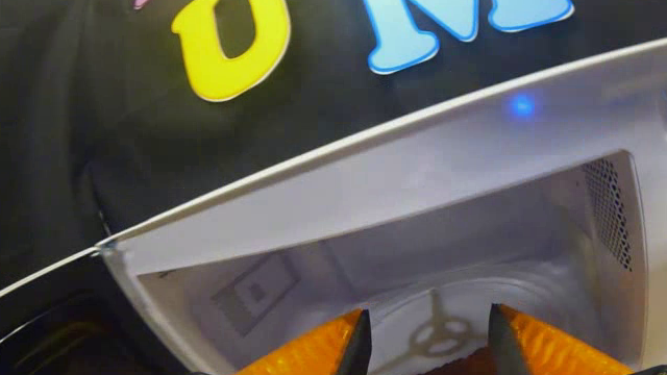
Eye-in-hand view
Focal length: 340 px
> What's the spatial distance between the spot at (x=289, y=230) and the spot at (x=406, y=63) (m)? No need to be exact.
0.45 metres
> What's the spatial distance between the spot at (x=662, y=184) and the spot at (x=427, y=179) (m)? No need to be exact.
0.08 metres
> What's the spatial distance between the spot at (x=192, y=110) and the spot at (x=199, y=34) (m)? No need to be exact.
0.19 metres
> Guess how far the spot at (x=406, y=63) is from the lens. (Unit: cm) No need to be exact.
48 centimetres
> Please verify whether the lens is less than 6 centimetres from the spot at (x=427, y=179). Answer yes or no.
no
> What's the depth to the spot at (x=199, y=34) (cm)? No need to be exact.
62 centimetres
